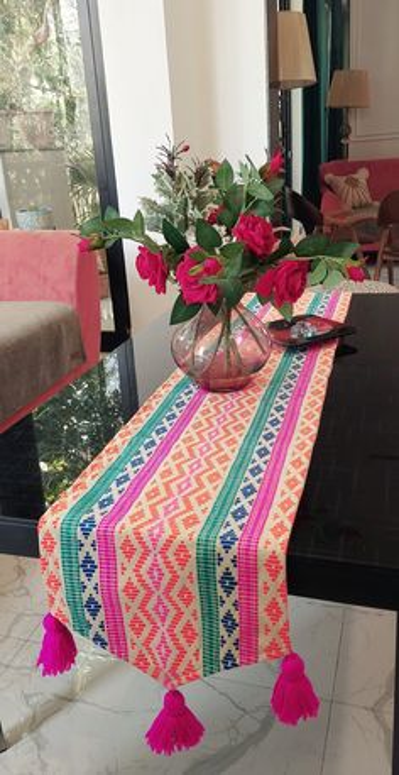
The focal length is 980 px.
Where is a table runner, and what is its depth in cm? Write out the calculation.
Position in the image: (191, 518)
Edges: (114, 654), (327, 295)
Span in pixels = sqrt((327 - 114)^2 + (654 - 295)^2) = 417 px
Physical span ≈ 63.4 cm
Distance from the camera = focal length * physical span / span in pixels = 980 * 63.4 / 417 = 149.0 cm
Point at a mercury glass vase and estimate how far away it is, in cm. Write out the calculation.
Position in the image: (222, 347)
Edges: (173, 356), (269, 340)
Span in pixels = sqrt((269 - 173)^2 + (356 - 340)^2) = 97 px
Physical span ≈ 18.6 cm
Distance from the camera = focal length * physical span / span in pixels = 980 * 18.6 / 97 = 187.9 cm
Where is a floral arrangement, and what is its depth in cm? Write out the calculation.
Position in the image: (222, 236)
Edges: (107, 208), (360, 273)
Span in pixels = sqrt((360 - 107)^2 + (273 - 208)^2) = 261 px
Physical span ≈ 45.4 cm
Distance from the camera = focal length * physical span / span in pixels = 980 * 45.4 / 261 = 170.5 cm
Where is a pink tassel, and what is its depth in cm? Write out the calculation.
Position in the image: (293, 692)
Edges: (291, 654), (295, 725)
Span in pixels = sqrt((295 - 291)^2 + (725 - 654)^2) = 71 px
Physical span ≈ 10.4 cm
Distance from the camera = focal length * physical span / span in pixels = 980 * 10.4 / 71 = 143.5 cm
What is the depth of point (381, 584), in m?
1.38
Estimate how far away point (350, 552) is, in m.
1.39
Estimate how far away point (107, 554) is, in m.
1.46
